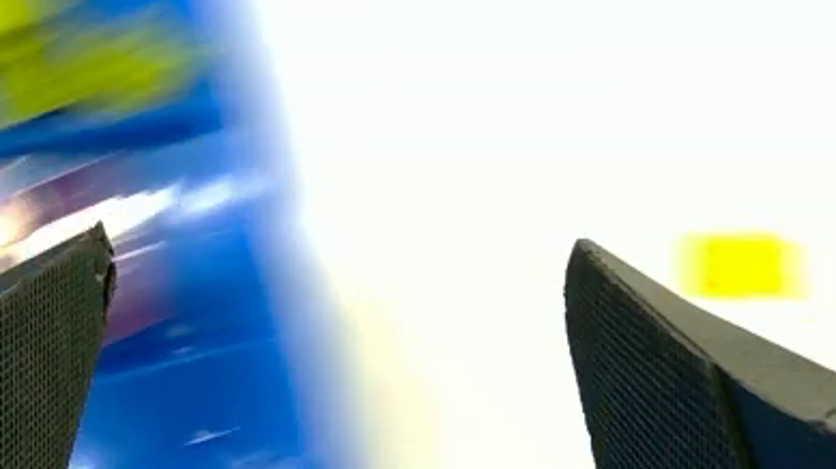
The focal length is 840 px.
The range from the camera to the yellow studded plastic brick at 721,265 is 42.6 cm.
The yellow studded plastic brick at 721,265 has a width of 3.2 cm.
